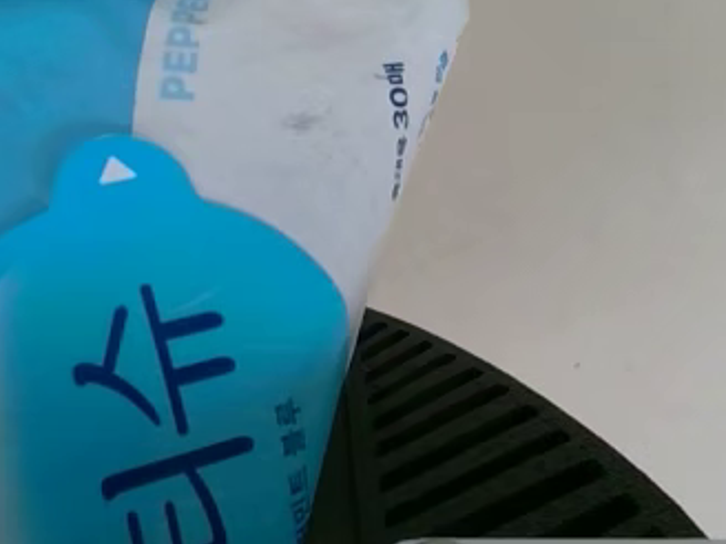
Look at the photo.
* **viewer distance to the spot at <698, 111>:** 0.192 m
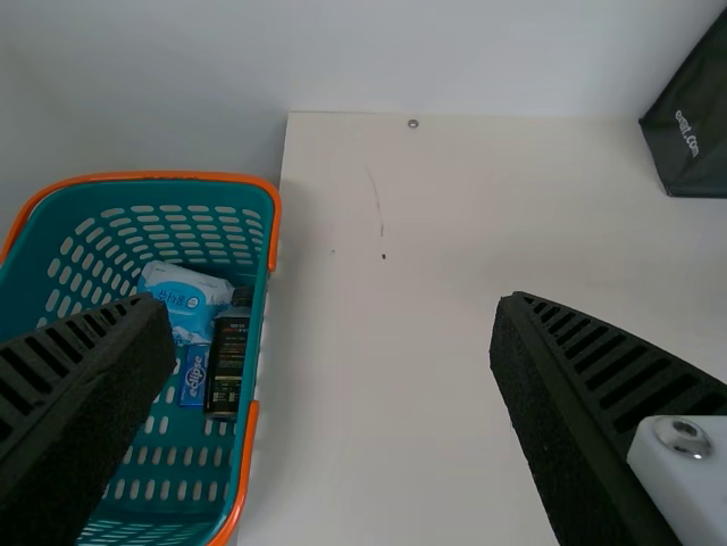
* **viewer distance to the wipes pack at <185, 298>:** 0.580 m
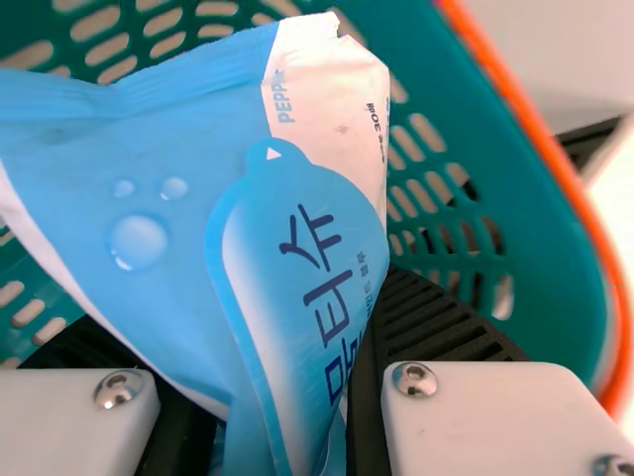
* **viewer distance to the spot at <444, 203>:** 0.218 m
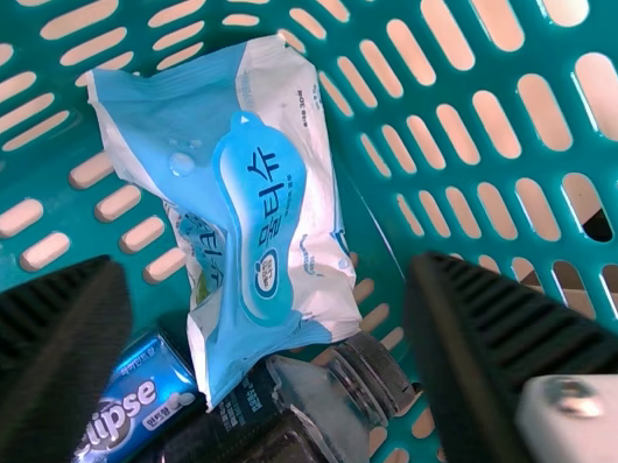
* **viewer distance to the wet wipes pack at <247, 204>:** 0.171 m
